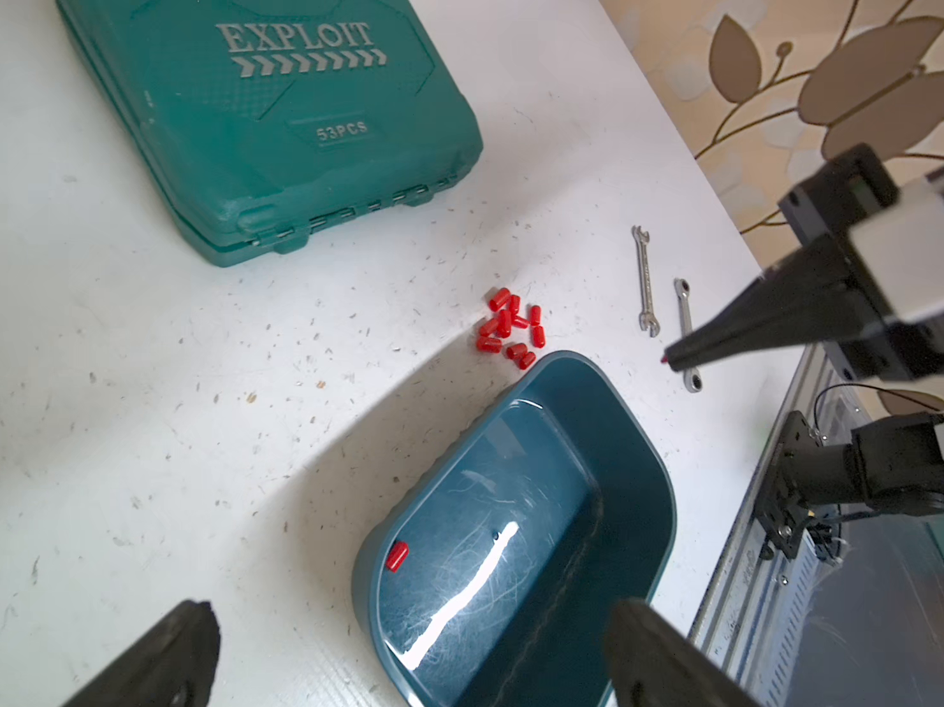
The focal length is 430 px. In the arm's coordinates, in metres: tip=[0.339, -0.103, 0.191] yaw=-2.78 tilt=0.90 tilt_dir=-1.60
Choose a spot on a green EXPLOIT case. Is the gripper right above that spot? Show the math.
Green EXPLOIT case: pixel (294, 109)
Going straight down, the gripper lands at: (278, 574)
Gap right in the image ≈ -0.027 m (measured parallel to the ground, though from here the point appears right of the landing spot)
Gap up in the image ≈ 0.254 m
Image right, in the arm's axes = (cos(yaw), sin(yaw)) = (cos(-2.78), sin(-2.78)) = (-0.935, -0.354)
Image up, in the arm's axes = (-sin(yaw), cos(yaw)) = (0.354, -0.935)
Move = gap right × image right + gap up × image up = -0.027 × (-0.935, -0.354) + 0.254 × (0.354, -0.935) = (0.115, -0.228) m
New position = tip + move = (0.339, -0.103) + (0.115, -0.228) = (0.454, -0.331) m
Length of the move = √(0.115² + (-0.228)²) = 0.255 m
Lined up (within 0.02 m)? 0.255 ≥ 0.02, so no
